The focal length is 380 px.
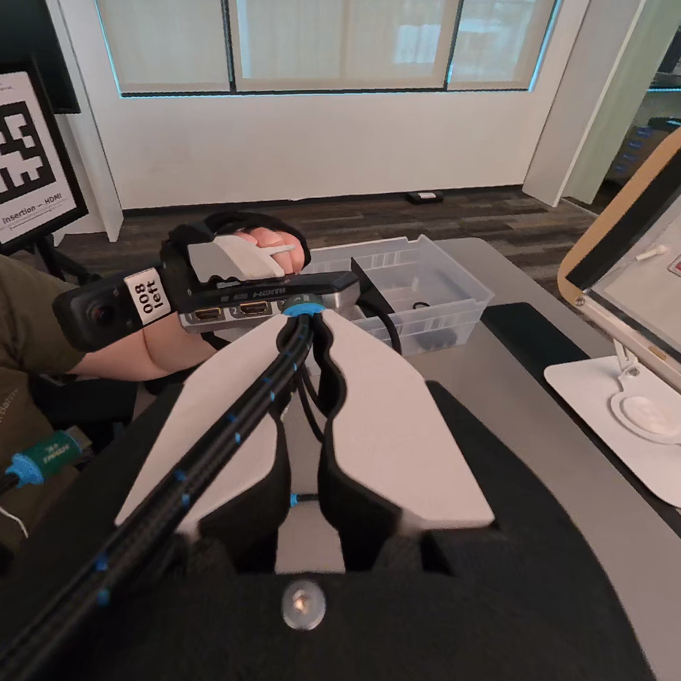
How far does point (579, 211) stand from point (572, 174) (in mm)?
385

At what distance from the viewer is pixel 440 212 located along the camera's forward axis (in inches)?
119.66

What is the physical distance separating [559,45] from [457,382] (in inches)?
135.96

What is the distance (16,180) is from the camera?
2.252 ft

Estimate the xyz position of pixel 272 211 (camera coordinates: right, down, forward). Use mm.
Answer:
(-545, -1000, 2875)

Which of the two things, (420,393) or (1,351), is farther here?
(1,351)

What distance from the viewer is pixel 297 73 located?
2532 mm

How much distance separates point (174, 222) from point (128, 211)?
369 mm

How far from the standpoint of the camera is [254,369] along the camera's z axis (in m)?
0.099

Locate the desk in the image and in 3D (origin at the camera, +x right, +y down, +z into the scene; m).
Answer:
(600, 515), at (0.277, 0.189, 0.436)

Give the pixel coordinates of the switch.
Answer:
[273, 305]

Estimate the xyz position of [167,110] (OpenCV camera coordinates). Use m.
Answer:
(-1.139, -1.499, 2.367)

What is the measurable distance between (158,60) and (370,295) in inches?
103.02

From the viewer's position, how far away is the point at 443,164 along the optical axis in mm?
3181

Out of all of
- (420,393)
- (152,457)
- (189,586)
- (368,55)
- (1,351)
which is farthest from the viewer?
(368,55)

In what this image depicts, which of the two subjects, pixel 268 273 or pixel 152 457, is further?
pixel 268 273

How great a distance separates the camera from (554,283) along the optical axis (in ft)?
7.447

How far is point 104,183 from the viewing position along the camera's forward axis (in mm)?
2303

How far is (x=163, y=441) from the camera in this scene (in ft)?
0.250
